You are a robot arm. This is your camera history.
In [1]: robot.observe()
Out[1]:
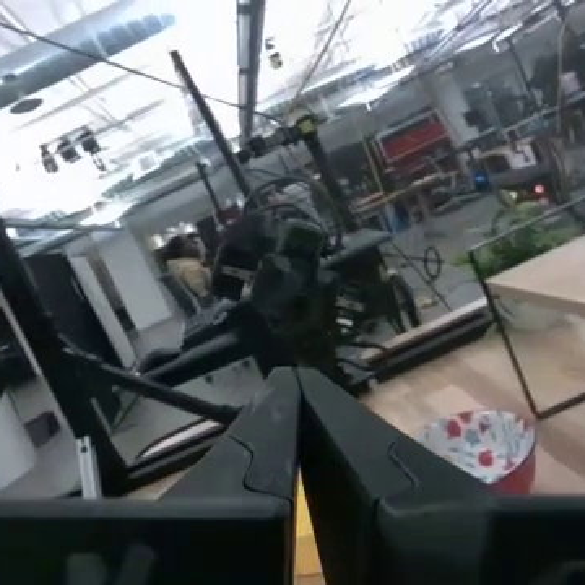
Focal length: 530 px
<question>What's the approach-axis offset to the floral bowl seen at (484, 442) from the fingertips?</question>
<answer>11.3 in</answer>
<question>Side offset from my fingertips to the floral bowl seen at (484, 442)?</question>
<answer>7.8 in right</answer>
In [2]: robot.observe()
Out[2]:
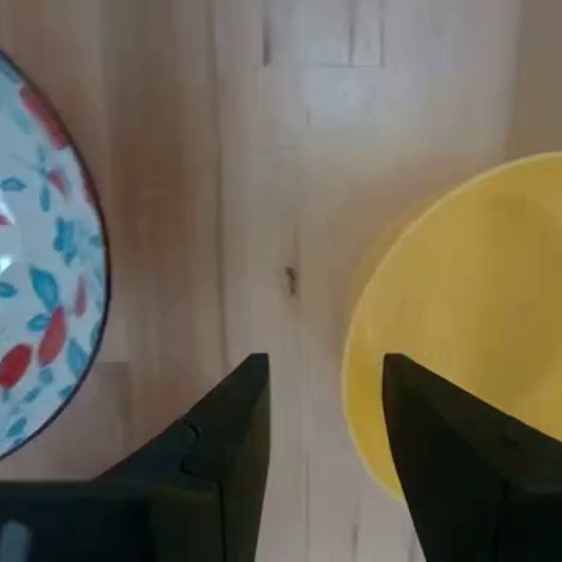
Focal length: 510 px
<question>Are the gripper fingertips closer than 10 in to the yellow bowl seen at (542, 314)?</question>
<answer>yep</answer>
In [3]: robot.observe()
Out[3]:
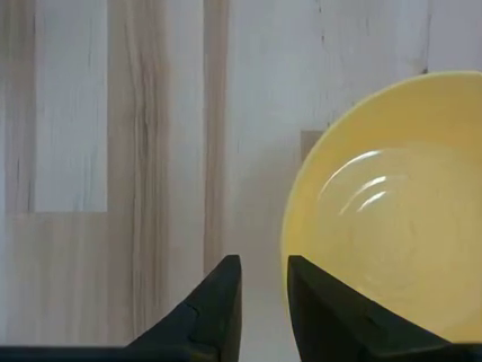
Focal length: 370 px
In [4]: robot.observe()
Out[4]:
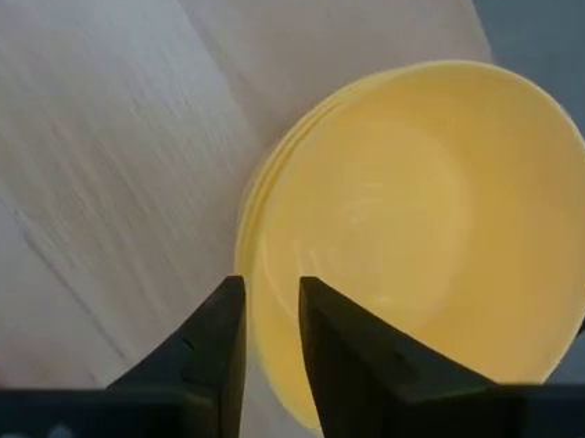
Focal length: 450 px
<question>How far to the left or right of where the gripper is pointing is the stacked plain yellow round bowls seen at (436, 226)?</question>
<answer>2.7 in right</answer>
